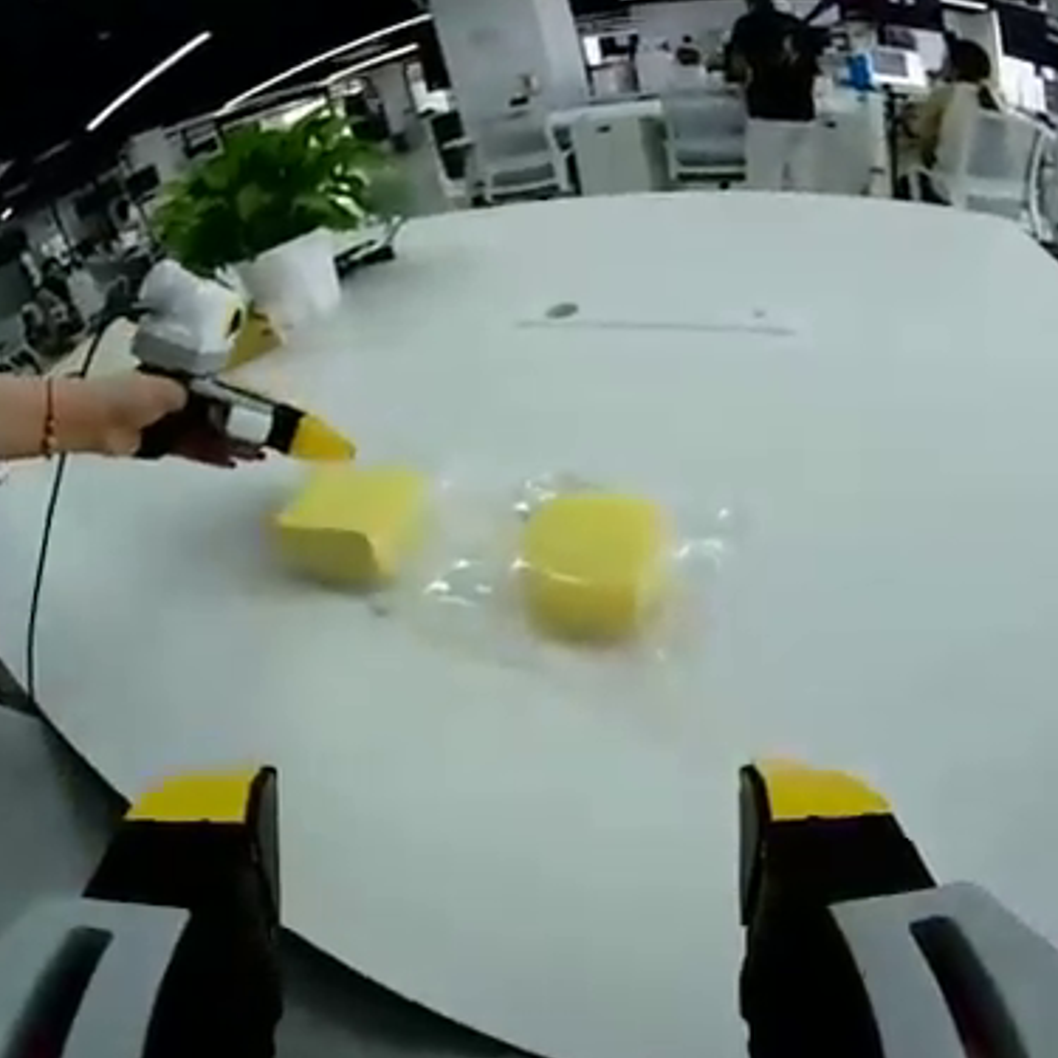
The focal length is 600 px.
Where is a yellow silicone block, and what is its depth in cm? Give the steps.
Pixel: (593, 548)
Edges: (595, 495), (595, 641)
Size in the image = 641 - 495 = 146 px
Physical size: about 7.9 cm
Depth = focal length * physical size / size in the image = 600 * 7.9 / 146 = 32.5 cm
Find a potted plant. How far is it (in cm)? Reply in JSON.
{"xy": [255, 210], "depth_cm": 66.8}
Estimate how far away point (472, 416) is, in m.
0.503
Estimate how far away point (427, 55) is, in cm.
444.0
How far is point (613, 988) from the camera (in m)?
0.171
